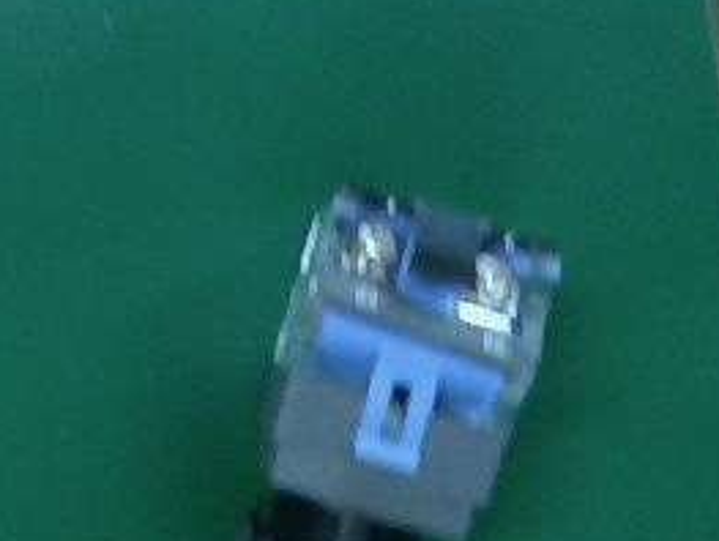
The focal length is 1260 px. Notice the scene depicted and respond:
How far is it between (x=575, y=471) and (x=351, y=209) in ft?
0.176

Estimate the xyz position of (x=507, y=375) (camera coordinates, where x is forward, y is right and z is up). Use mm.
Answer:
(170, 19, -14)

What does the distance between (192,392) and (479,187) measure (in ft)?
0.170

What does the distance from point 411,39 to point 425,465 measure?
62 millimetres

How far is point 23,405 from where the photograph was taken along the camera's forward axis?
0.596 ft

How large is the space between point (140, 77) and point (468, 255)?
0.175 ft

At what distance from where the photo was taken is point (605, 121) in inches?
7.50

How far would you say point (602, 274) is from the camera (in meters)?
0.192

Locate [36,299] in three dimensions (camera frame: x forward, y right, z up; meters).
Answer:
(0.181, -0.047, -0.004)

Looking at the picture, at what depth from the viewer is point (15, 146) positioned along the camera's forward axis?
0.587 ft

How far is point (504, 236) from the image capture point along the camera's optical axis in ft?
0.589

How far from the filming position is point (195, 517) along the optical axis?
7.34 inches

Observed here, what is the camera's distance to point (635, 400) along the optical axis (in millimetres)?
194

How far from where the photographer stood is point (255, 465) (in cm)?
18.7

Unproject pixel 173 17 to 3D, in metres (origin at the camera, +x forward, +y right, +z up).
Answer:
(0.181, -0.027, 0.036)

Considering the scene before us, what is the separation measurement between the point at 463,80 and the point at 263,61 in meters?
0.029

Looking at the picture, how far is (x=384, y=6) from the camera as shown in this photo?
0.185m

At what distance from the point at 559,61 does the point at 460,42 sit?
1.5cm
